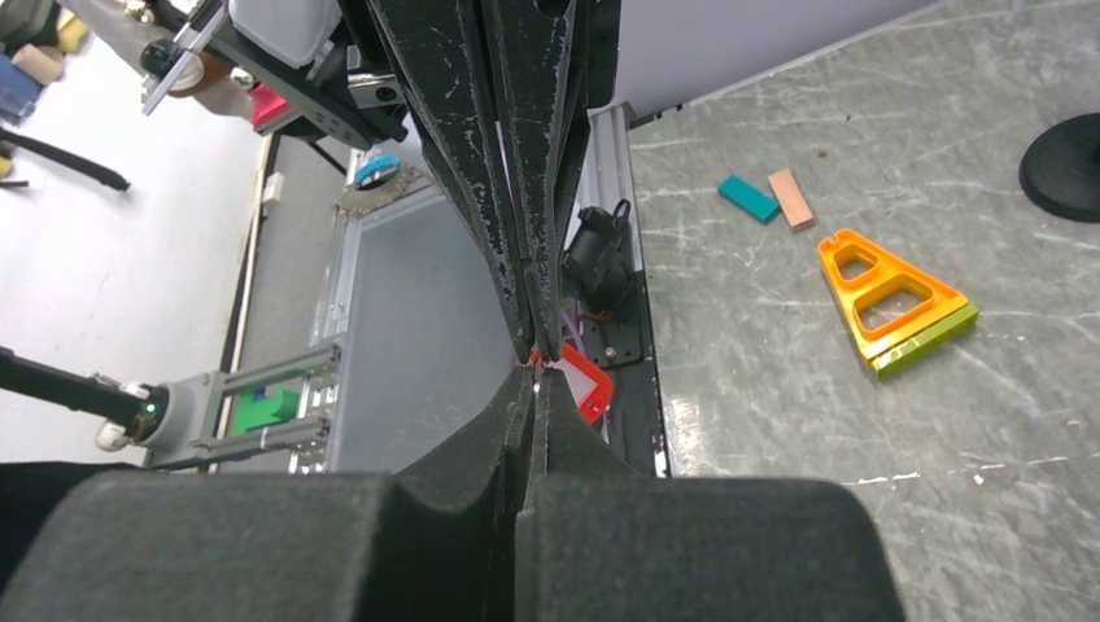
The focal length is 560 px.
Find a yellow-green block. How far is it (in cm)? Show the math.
Pixel: (960, 320)
Opposite edges: (874, 371), (978, 311)
Apparent span = √((978 - 874)² + (371 - 311)²) = 120 px
Actual span ≈ 9.8 cm
Depth = focal length · actual span / apparent span = 560 · 9.8 / 120 = 45.7 cm
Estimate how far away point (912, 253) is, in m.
0.548
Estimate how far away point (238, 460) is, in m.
0.896
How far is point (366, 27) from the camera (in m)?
0.152
